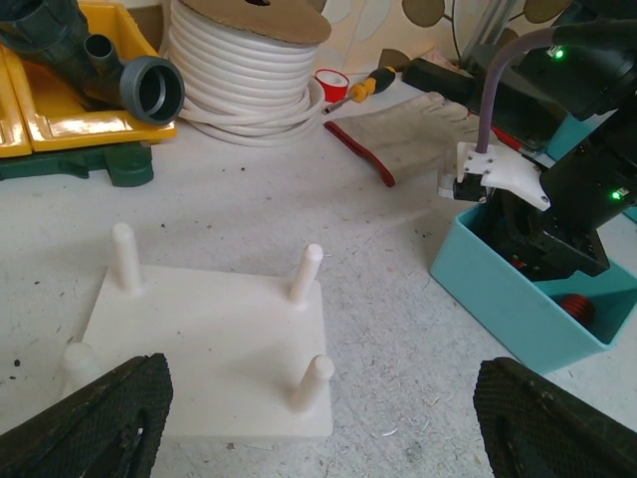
The point at <462, 172> is how far from the camera? Use inches. Digits only.
Answer:
11.7
The point at <472, 340> is how far from the camera? Use inches. Digits only.
Answer:
13.1
The point at <56, 251> is how far from the camera? Use inches. Digits only.
Answer:
11.4
The point at <258, 221> is how far from the camera? Use inches. Digits only.
Answer:
14.3
The point at <267, 69> is how far from the camera? Use inches. Digits only.
Answer:
15.3
The point at <263, 248> is how far from the camera? Use inches. Digits only.
Answer:
13.5
what is distance between the point at <462, 172> and the point at <267, 69>
Use inches. Digits only.
Answer:
8.8
Could you work out the distance between the point at <472, 340> and the point at <258, 221>? Use inches. Digits only.
Answer:
8.6
